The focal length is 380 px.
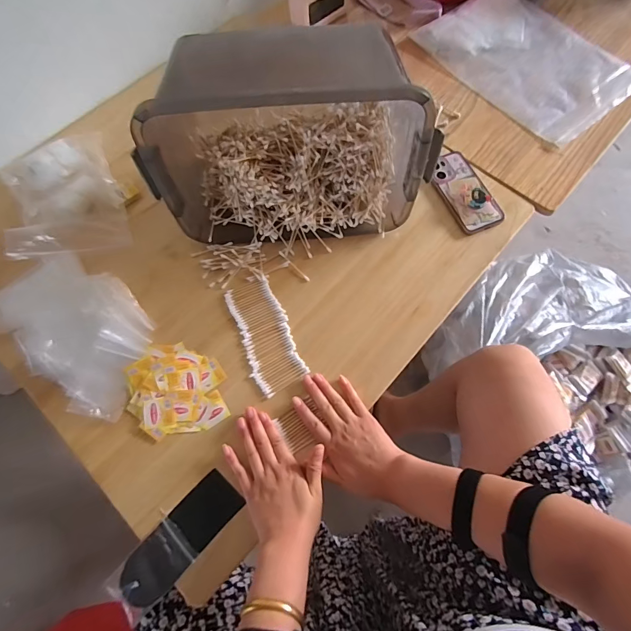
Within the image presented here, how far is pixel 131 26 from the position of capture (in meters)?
0.68

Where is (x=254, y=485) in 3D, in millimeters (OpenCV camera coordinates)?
(-77, 215, 492)

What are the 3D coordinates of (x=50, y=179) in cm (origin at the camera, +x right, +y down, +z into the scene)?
(-44.0, -22.7, 62.6)

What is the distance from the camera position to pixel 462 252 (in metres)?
0.60

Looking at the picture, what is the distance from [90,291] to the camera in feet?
1.83

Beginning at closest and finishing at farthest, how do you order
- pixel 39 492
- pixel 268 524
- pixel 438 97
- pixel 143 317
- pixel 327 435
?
1. pixel 268 524
2. pixel 327 435
3. pixel 143 317
4. pixel 438 97
5. pixel 39 492

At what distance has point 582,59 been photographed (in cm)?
76.3

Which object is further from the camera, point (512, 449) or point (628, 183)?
point (628, 183)

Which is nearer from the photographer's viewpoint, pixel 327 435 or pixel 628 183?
pixel 327 435

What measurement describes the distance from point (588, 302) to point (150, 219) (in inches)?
40.48

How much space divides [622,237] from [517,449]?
113.7cm

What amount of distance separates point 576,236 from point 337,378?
44.29 inches

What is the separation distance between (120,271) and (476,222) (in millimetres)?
588

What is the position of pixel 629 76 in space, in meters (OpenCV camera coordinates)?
(0.654, -0.498, 0.744)

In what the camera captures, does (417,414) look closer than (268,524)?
No

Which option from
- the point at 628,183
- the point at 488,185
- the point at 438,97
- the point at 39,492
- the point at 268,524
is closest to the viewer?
the point at 268,524

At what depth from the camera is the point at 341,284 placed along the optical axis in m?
0.60

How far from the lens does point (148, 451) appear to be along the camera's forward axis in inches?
20.79

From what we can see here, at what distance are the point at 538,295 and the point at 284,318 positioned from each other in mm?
727

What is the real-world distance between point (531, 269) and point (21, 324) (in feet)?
3.67

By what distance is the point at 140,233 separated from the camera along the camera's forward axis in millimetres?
630

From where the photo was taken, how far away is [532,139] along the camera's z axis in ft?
2.28

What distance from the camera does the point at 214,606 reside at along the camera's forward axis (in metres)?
0.49
